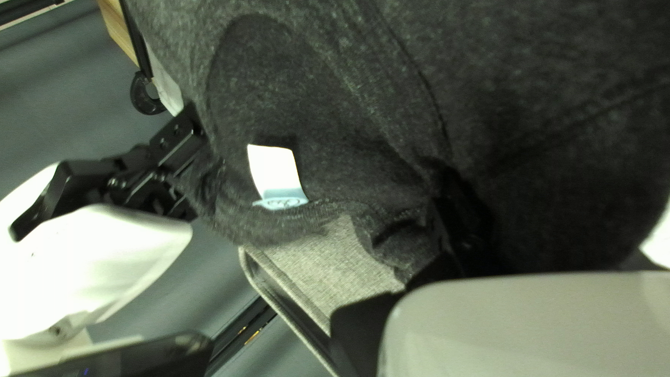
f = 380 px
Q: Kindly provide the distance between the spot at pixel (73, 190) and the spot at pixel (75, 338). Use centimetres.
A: The distance is about 11.7 cm.
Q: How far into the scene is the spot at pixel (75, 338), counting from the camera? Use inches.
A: I'd say 10.0 in.
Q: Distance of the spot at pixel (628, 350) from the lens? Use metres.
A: It's 0.062 m away.
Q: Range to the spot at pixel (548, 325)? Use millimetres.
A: Roughly 67 mm from the viewpoint.
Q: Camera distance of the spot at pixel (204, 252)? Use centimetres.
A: The depth is 70.6 cm.
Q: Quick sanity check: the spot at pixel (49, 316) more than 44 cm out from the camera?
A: no
